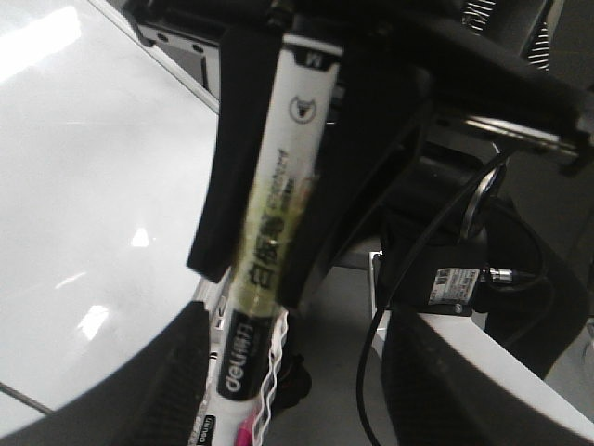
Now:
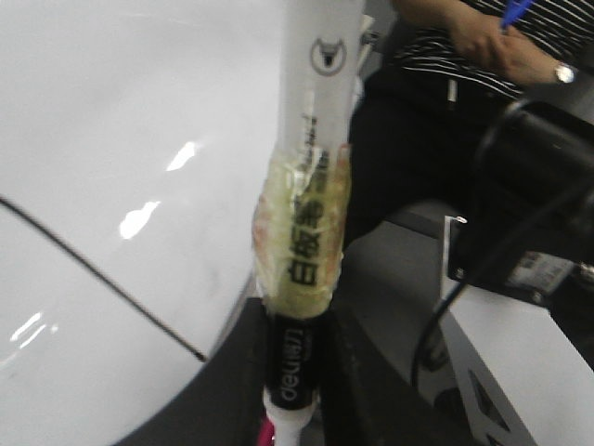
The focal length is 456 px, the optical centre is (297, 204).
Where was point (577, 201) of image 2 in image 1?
[458, 217]
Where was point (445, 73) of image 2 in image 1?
hidden
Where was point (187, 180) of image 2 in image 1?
[97, 272]
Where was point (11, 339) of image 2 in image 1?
out of view
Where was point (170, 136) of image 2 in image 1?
[74, 234]
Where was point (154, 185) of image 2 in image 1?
[62, 283]
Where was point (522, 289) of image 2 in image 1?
[444, 304]
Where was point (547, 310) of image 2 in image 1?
[469, 318]
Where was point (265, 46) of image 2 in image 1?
[165, 133]
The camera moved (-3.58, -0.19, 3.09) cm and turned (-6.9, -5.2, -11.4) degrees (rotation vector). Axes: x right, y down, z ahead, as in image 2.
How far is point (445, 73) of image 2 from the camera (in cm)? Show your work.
Match in image 1: hidden, so can't triangulate
Estimated depth ≈ 96.6 cm
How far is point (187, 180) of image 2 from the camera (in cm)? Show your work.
Match in image 1: (97, 272)
Lens distortion: small
With the camera's turn undone = (97, 272) rotated by (6.9, 5.2, 11.4) degrees = (142, 180)
Disparity in x = 142 − 187 = -45 px
Pixels from centre = 142 − 297 = -155 px
Depth = (focal length × move right − pixels from centre × move ahead) ÷ disparity = (456 × (-3.58) − (-155) × 3.09) ÷ (-45) = (-1632.48 − (-478.95)) ÷ (-45) = -1153.53 ÷ (-45) = 25.6 cm
